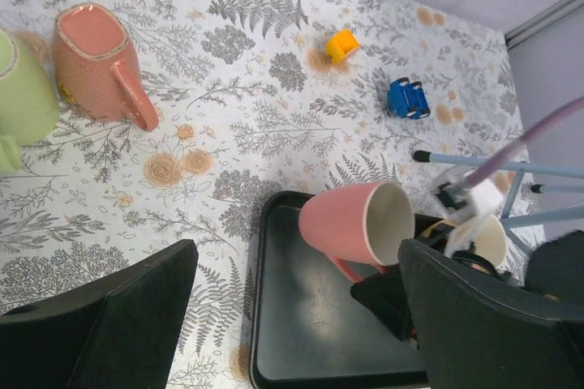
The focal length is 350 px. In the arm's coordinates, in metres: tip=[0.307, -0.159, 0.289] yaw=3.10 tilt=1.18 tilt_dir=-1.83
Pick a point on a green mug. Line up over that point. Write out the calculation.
Green mug: pixel (8, 99)
Where the gripper would land: (189, 269)
Offset right in the image ≈ -0.164 m
Offset up in the image ≈ 0.126 m
Image right, in the arm's axes = (cos(yaw), sin(yaw)) = (cos(3.10), sin(3.10)) = (-0.999, 0.042)
Image up, in the arm's axes = (-sin(yaw), cos(yaw)) = (-0.042, -0.999)
Move = offset right × image right + offset up × image up = -0.164 × (-0.999, 0.042) + 0.126 × (-0.042, -0.999) = (0.159, -0.133) m
Goal = tip + move = (0.307, -0.159) + (0.159, -0.133) = (0.466, -0.292) m
Distance to move = √(0.159² + (-0.133)²) = 0.207 m
Lined up before moving (within 0.02 m)? 0.207 ≥ 0.02, so no
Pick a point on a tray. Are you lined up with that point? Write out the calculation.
Tray: pixel (324, 346)
Where the gripper would land: (189, 269)
Offset right in the image ≈ 0.172 m
Offset up in the image ≈ -0.092 m
Image right, in the arm's axes = (cos(yaw), sin(yaw)) = (cos(3.10), sin(3.10)) = (-0.999, 0.042)
Image up, in the arm's axes = (-sin(yaw), cos(yaw)) = (-0.042, -0.999)
Move = offset right × image right + offset up × image up = 0.172 × (-0.999, 0.042) + (-0.092) × (-0.042, -0.999) = (-0.168, 0.099) m
Goal = tip + move = (0.307, -0.159) + (-0.168, 0.099) = (0.139, -0.060) m
Distance to move = √((-0.168)² + 0.099²) = 0.195 m
Lined up (within 0.02 m)? 0.195 ≥ 0.02, so no
